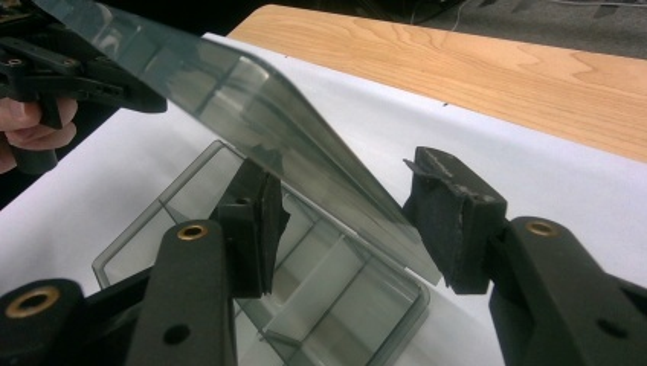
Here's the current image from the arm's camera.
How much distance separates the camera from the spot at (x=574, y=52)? 10.1 in
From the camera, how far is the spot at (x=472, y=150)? 8.6 in
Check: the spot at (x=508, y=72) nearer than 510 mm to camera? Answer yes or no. Yes
